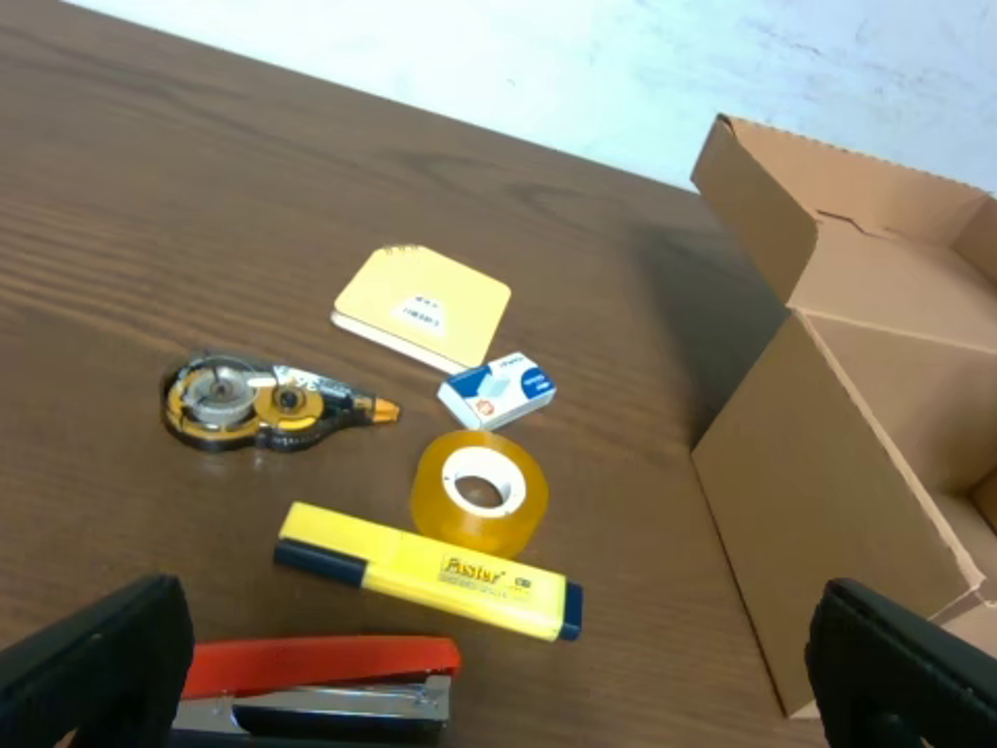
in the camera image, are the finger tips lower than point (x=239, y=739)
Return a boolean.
False.

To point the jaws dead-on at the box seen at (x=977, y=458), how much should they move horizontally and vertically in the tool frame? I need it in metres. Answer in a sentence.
The sideways and vertical offset from the gripper's axis to the box seen at (x=977, y=458) is 0.265 m right and 0.130 m down.

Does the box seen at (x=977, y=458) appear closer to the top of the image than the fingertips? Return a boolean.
True.

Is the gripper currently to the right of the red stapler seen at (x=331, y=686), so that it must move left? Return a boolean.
true

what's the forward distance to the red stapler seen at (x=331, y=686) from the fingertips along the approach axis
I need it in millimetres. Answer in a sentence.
The axial distance from the jaws to the red stapler seen at (x=331, y=686) is 72 mm.

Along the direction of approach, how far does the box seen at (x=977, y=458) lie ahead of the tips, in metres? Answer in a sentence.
Along the gripper's pointing direction, the box seen at (x=977, y=458) lies ahead of the fingertips by 0.240 m.

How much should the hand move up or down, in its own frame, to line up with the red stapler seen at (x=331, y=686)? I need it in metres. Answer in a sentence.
The up/down offset of the red stapler seen at (x=331, y=686) from the tool axis, in the end effector's frame, is 0.105 m down.

